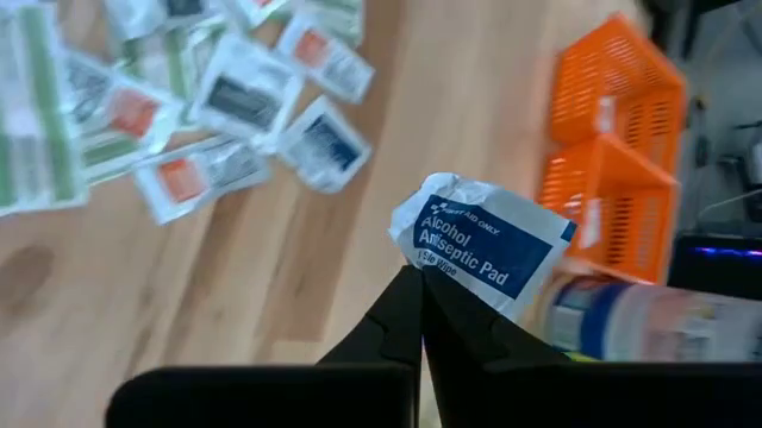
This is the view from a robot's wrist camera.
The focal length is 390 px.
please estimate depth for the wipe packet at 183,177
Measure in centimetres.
20.4 cm
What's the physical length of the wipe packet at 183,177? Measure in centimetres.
6.1 cm
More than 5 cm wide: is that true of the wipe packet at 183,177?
no
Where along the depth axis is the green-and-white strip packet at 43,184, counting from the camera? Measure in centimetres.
17.3 cm
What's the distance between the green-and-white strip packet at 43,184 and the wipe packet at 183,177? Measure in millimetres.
57 mm
